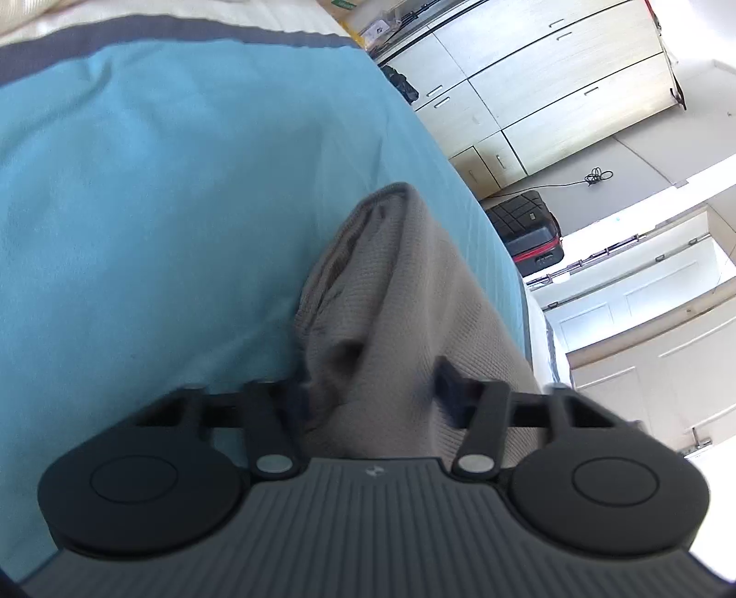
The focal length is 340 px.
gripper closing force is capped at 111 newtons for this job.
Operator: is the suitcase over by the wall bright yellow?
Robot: no, it's black with a bit of red on it.
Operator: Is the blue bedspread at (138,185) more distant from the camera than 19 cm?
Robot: no
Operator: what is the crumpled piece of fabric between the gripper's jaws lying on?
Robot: the blue bedspread
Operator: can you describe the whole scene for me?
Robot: a dark gripper is reaching toward a bunched-up grey cloth on a bed with a blue cover. behind the bed there are pale cabinets with drawers, a black case on the floor and white doors off to the right. the view is tilted, so the room looks slanted.
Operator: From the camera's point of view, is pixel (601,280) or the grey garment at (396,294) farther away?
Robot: pixel (601,280)
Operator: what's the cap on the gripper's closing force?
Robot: the closing force is capped at 111 newtons.
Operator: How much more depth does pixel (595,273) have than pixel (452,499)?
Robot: around 232.7 cm
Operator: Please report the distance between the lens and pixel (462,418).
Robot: around 9.9 cm
